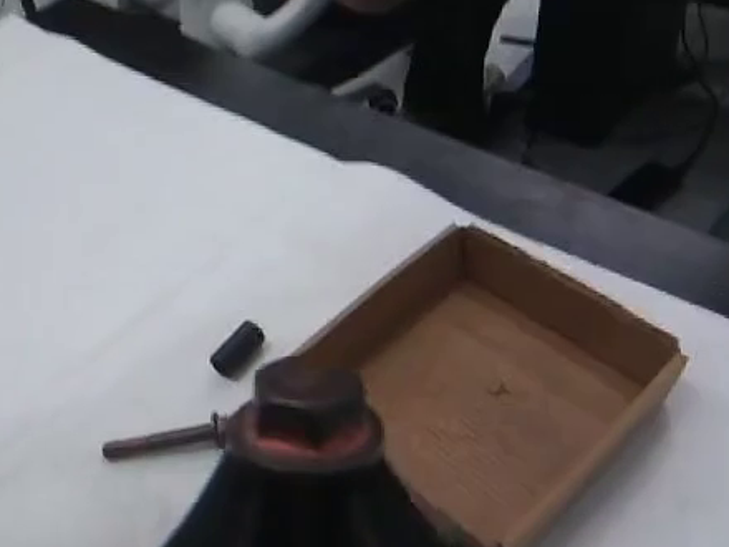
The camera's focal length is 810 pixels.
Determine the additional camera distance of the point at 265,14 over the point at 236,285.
Roughly 680 millimeters.
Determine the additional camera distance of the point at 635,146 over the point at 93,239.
Roughly 1178 millimeters.
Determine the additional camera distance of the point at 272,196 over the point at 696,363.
Roughly 116 millimeters.
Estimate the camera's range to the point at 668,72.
Roughly 1942 millimeters.
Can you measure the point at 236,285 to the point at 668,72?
Roughly 1672 millimeters.
